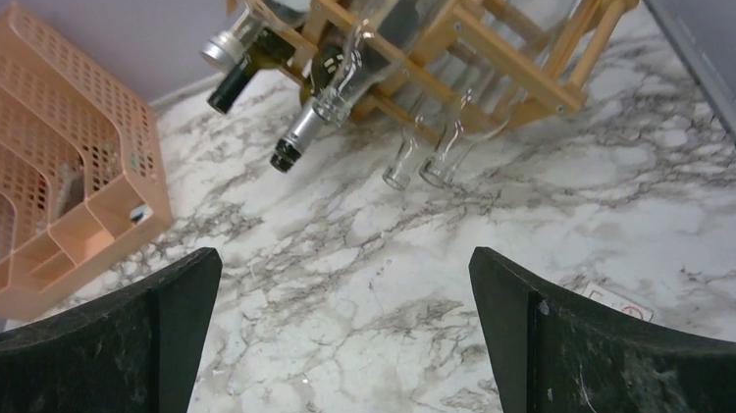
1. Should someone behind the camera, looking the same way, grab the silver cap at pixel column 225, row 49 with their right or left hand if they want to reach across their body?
right
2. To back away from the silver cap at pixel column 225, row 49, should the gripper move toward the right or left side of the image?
right
